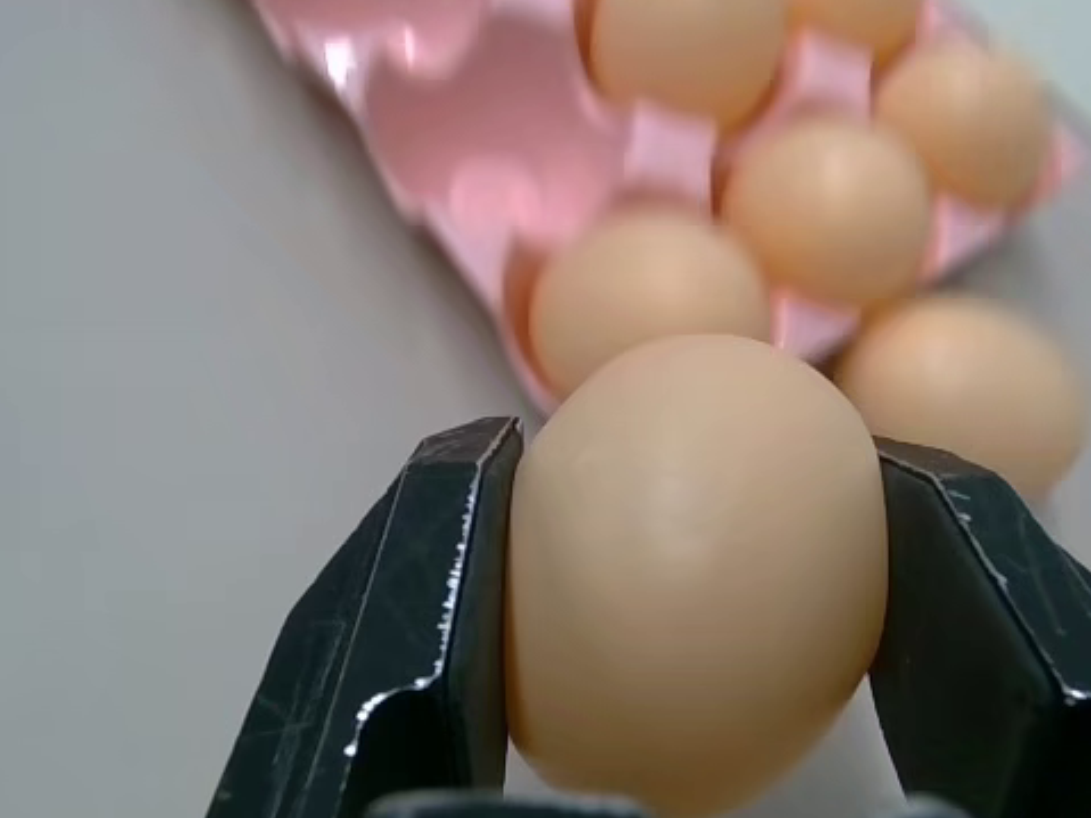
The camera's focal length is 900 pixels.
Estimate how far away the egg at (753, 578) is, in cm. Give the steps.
Real size ≈ 3.5 cm
Opposite edges: (509, 578), (887, 578)
Size in pixels = 887 - 509 = 378 px
Distance = focal length · real size / size in pixels = 900 · 3.5 / 378 = 8.3 cm
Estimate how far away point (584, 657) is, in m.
0.076
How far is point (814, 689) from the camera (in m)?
0.079
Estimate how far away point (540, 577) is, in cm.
7.9
